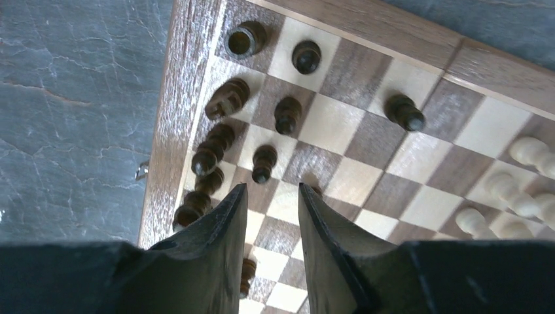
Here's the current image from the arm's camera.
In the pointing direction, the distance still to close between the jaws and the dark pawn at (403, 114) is 2 cm.
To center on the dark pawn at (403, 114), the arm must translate right.
